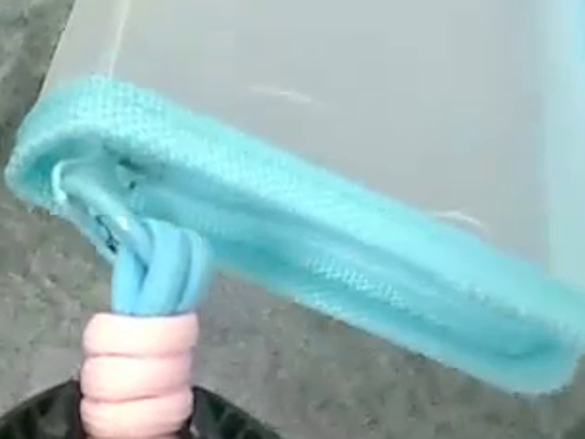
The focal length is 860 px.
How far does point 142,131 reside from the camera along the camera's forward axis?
5.70 inches

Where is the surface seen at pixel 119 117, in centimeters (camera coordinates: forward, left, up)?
(14.3, 2.9, 1.7)

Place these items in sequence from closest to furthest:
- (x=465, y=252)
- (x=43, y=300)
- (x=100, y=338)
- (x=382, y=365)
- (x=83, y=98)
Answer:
(x=100, y=338) → (x=83, y=98) → (x=465, y=252) → (x=43, y=300) → (x=382, y=365)

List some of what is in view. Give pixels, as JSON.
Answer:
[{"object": "pouch", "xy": [365, 68]}]

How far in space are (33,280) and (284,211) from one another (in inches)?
4.96

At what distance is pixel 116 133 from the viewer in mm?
143

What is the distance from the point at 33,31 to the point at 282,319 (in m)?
0.118

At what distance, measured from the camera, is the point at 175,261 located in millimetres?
122

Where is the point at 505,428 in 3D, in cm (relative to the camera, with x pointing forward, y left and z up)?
(29.8, -7.1, -7.1)

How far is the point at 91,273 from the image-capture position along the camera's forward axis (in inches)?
10.34

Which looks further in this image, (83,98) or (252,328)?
(252,328)

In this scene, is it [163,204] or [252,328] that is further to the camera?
[252,328]

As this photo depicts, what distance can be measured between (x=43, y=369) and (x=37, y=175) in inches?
4.76

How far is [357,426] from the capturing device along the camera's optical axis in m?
0.285

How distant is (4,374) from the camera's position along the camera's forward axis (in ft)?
0.837

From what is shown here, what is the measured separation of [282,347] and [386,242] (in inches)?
4.61

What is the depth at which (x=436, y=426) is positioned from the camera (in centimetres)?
29.3

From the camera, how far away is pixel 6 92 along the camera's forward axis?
257 mm
